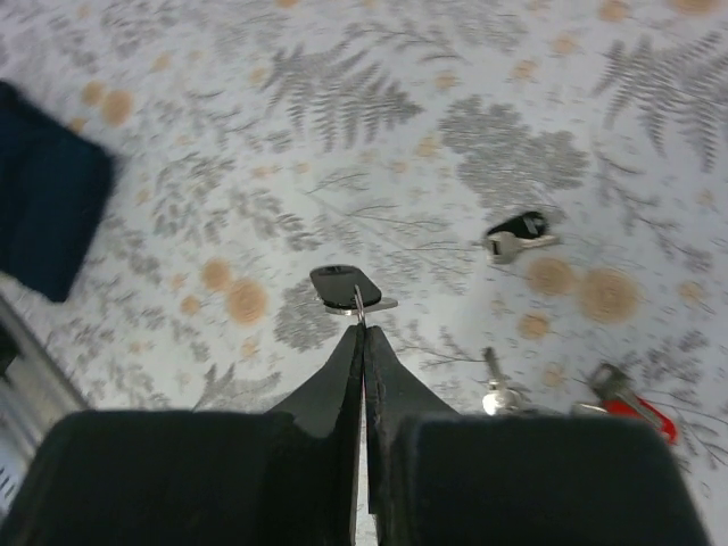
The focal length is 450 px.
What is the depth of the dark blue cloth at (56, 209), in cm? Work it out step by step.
Physical size: about 18.5 cm
Edges: (56, 122), (56, 300)
Size in the image = 300 - 122 = 178 px
Distance from the camera = focal length * physical size / size in the image = 450 * 18.5 / 178 = 46.8 cm
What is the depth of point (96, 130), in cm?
46.5
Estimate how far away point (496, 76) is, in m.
0.357
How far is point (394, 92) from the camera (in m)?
0.380
